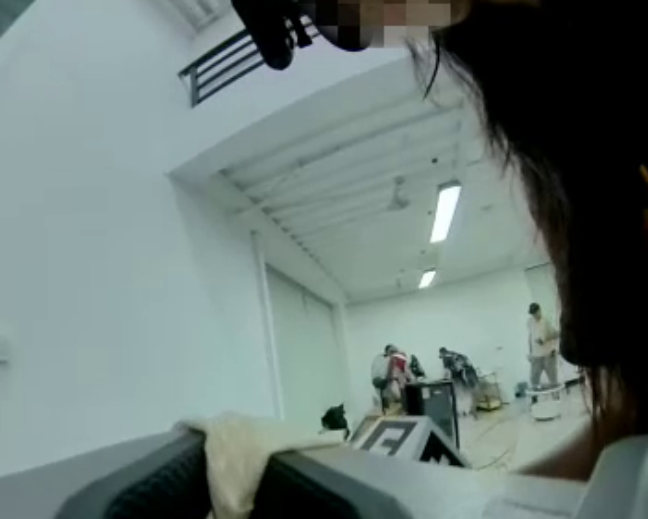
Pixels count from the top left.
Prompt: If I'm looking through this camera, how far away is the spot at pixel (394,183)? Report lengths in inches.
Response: 106.0in

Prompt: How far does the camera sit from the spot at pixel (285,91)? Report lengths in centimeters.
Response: 140.6cm

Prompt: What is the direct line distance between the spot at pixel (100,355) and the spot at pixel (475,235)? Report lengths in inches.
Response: 185.0in

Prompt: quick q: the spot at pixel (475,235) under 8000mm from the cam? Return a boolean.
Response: True

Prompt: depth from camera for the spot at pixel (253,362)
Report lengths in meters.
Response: 1.889m

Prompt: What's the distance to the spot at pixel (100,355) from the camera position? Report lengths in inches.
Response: 29.9in

